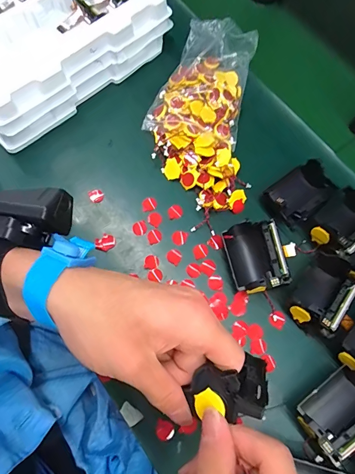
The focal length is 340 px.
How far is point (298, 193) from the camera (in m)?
0.352
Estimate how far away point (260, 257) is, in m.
0.331
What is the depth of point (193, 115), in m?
0.376
